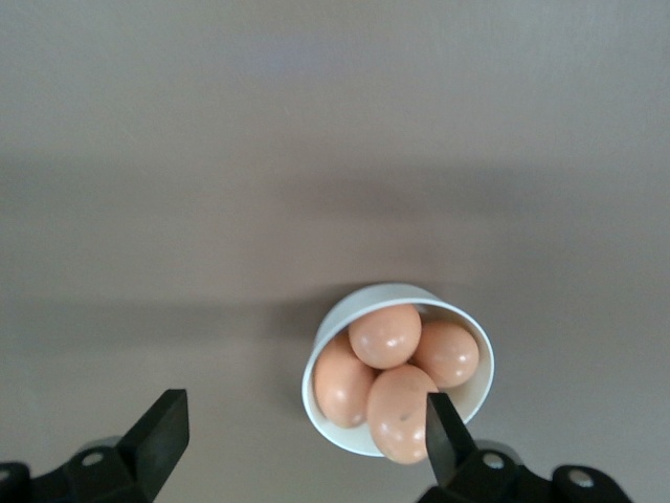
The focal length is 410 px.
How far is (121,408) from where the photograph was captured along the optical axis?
0.279 meters

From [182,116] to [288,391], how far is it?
19.3 centimetres

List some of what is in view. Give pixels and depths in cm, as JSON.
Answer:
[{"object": "white bowl", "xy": [354, 437], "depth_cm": 25.4}, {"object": "egg", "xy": [404, 411], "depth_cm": 20.7}]

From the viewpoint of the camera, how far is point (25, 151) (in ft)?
0.696

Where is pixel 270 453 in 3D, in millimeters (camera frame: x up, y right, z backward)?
(-154, -52, -310)

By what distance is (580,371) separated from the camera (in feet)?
1.038

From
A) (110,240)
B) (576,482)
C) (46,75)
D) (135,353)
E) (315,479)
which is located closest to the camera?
(576,482)

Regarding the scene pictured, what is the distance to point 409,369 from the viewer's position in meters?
0.232

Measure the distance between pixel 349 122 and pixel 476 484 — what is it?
185 millimetres

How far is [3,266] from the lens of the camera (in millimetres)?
233

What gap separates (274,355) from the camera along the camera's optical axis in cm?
27.8

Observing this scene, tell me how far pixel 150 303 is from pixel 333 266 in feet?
0.384

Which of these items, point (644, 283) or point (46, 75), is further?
point (644, 283)

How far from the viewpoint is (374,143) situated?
23.2 cm

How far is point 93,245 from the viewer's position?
0.235 metres

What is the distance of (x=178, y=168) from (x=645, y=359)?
0.372 m

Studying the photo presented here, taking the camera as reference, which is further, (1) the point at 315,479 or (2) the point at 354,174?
(1) the point at 315,479

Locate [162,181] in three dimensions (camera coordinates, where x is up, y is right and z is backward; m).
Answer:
(0.040, -0.098, -0.226)
